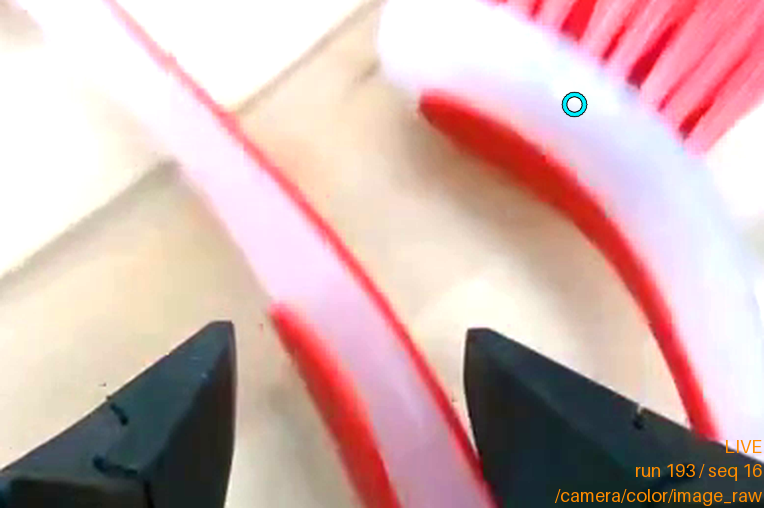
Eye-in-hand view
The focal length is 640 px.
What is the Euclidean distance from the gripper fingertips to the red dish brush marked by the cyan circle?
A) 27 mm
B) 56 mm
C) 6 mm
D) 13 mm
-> B
